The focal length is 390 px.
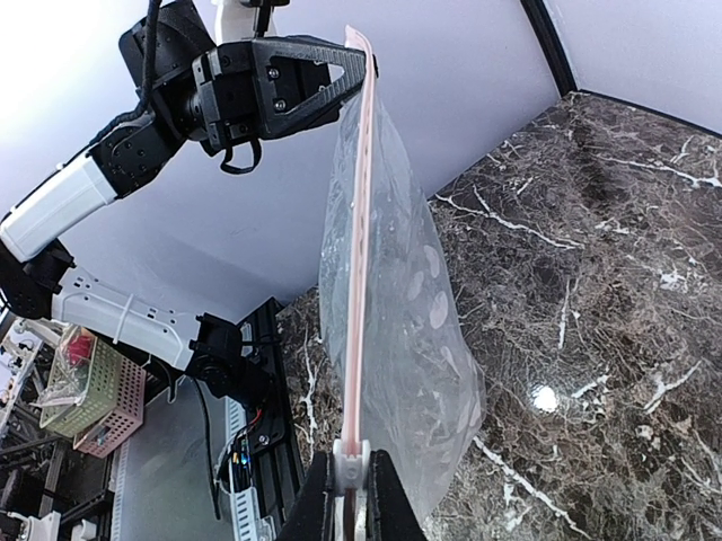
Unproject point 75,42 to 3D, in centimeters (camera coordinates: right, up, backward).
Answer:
(-41.0, 34.1, -40.3)

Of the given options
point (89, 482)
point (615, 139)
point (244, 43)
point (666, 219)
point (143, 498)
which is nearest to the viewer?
point (244, 43)

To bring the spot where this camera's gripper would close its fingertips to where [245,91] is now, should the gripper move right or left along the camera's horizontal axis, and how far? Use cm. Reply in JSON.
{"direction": "left", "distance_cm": 6.6}

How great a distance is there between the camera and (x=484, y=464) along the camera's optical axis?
12.28 inches

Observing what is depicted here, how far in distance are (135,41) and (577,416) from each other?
0.489 meters

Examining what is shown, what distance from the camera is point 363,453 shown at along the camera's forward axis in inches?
3.51

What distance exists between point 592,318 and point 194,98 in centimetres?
41.6

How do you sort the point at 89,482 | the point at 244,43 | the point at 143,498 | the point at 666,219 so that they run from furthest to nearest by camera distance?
1. the point at 89,482
2. the point at 143,498
3. the point at 666,219
4. the point at 244,43

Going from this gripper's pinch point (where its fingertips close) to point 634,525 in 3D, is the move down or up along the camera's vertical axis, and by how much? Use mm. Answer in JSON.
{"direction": "down", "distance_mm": 145}

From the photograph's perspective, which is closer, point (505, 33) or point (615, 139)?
point (615, 139)

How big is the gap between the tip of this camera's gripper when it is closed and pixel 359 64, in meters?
0.187

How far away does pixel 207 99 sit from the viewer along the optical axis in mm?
214

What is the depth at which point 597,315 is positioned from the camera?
0.334 metres

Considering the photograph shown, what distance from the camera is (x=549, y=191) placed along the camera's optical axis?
0.480m

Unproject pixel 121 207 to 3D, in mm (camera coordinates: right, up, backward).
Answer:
(-380, 105, -558)

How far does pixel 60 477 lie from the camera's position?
225.7cm

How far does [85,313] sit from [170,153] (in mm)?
252

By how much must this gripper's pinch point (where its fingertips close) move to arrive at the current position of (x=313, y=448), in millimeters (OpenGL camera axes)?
(-46, -165, -347)

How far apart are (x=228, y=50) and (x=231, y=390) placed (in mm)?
425

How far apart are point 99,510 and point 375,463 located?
0.867 m

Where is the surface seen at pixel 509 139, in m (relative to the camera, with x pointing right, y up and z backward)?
(0.278, 0.231, -0.611)

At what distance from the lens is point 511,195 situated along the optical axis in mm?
521

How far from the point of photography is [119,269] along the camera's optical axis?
608mm

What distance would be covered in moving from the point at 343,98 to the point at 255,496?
0.465 meters

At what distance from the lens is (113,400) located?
660 millimetres

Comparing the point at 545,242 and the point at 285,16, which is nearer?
the point at 545,242

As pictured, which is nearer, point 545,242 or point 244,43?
point 244,43
